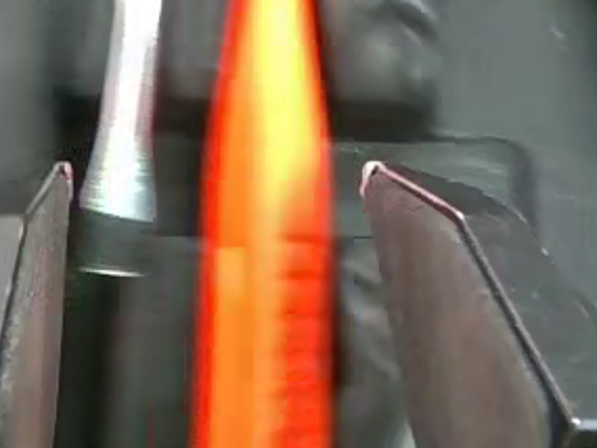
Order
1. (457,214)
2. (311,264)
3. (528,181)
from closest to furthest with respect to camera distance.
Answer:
1. (457,214)
2. (311,264)
3. (528,181)

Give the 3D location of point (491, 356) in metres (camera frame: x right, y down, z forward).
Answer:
(0.016, 0.011, 0.076)

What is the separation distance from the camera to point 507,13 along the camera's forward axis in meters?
0.14

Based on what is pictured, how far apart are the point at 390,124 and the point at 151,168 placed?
0.04 m

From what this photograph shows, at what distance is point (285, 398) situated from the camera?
107 millimetres

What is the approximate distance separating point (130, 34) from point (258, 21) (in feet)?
0.06

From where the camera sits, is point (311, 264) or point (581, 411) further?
point (311, 264)

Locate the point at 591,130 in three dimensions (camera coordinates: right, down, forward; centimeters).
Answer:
(4.5, -1.5, 13.8)

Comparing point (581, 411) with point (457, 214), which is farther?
point (457, 214)

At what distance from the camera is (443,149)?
0.14m

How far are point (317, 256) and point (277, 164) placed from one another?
0.01 meters

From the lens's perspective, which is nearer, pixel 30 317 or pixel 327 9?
pixel 30 317

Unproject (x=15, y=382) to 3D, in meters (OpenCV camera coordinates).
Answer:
(-0.023, 0.013, 0.065)

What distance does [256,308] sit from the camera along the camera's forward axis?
11.0cm

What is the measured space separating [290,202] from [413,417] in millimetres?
31

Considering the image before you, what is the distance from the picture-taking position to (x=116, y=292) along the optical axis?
11.6 centimetres

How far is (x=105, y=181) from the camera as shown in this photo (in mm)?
116

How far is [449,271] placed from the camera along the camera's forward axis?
89 mm

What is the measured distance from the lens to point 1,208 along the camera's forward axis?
95 mm

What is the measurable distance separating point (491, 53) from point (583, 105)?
1.6cm

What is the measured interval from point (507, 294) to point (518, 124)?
6.7cm

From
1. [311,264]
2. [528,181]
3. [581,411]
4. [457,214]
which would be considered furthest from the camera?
[528,181]

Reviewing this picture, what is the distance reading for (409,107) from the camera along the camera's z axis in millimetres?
125
